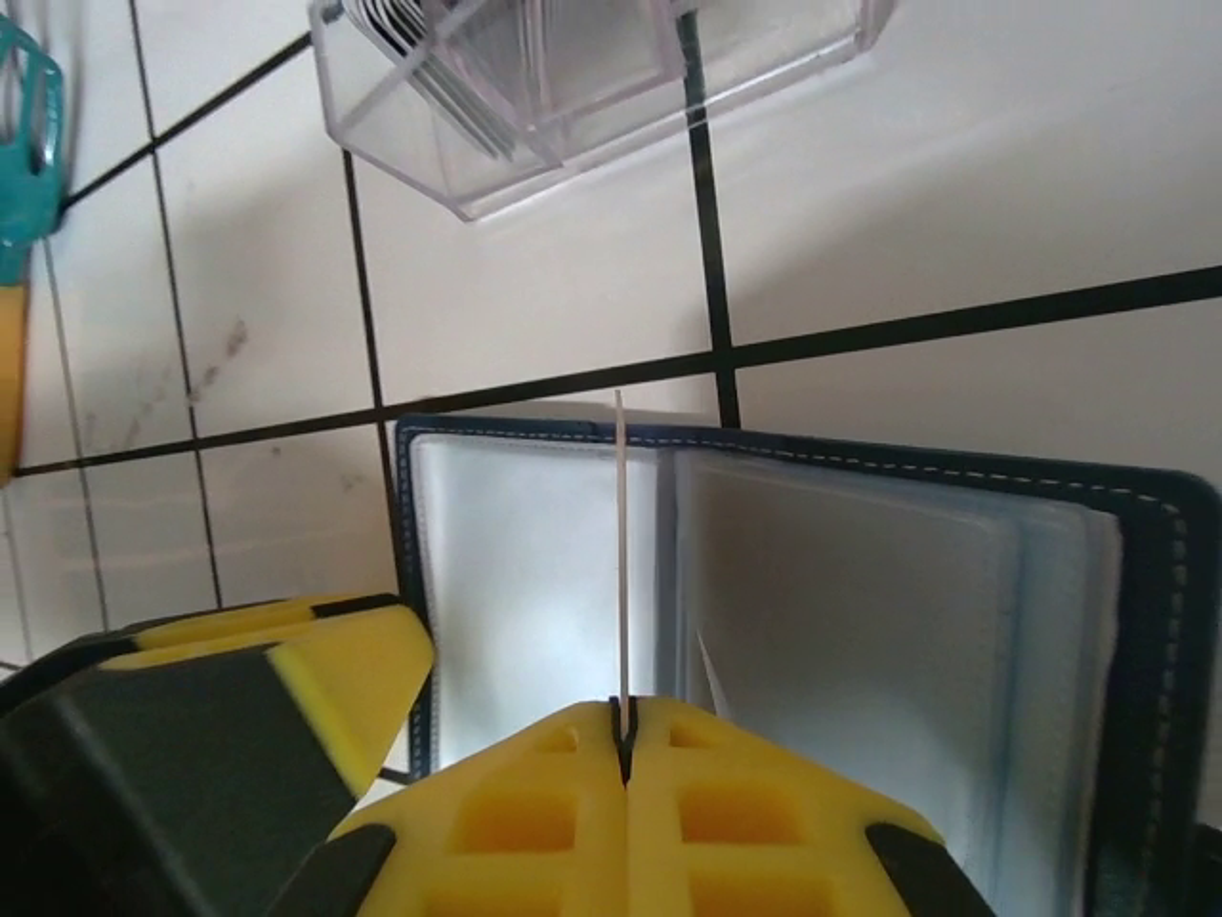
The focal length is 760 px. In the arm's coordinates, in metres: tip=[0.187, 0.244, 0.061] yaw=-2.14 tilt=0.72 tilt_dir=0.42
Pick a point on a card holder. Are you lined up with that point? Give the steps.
Card holder: at (1148, 774)
Spot straight below the gripper: (784, 641)
Gap right in the picture ≈ 0.052 m
Gap up in the picture ≈ -0.009 m
Picture right, in the arm's axes = (cos(yaw), sin(yaw)) = (cos(-2.14), sin(-2.14)) = (-0.539, -0.842)
Picture up, in the arm's axes = (-sin(yaw), cos(yaw)) = (0.842, -0.539)
Move = gap right × picture right + gap up × picture up = 0.052 × (-0.539, -0.842) + (-0.009) × (0.842, -0.539) = (-0.036, -0.039) m
New position = tip + move = (0.187, 0.244) + (-0.036, -0.039) = (0.151, 0.205) m
Distance to move = √((-0.036)² + (-0.039)²) = 0.053 m
Lined up (within 0.02 m)? 0.053 ≥ 0.02, so no
